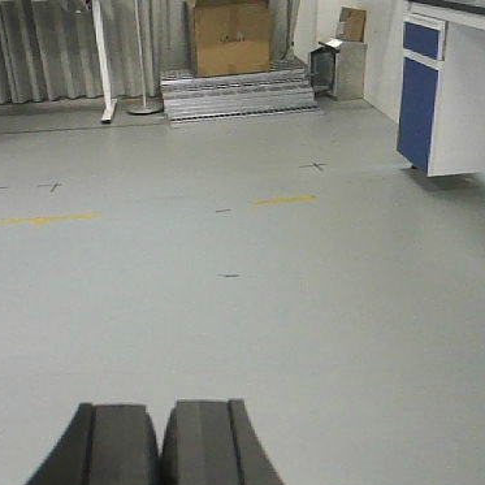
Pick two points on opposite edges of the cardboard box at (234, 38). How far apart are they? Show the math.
Actual size ≈ 51.4 cm
Edge pixels: (190, 38), (269, 38)
Apparent size = 269 − 190 = 79 px
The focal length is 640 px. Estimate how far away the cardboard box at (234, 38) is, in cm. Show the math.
Depth = focal length × actual size ÷ apparent size = 640 × 51.4 ÷ 79 = 416.4 cm
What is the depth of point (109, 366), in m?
1.734
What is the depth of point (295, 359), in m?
1.696
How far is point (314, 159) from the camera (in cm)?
321.6
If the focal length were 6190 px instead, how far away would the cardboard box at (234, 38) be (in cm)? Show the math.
Depth = focal length × actual size ÷ apparent size = 6190 × 51.4 ÷ 79 = 4027.4 cm
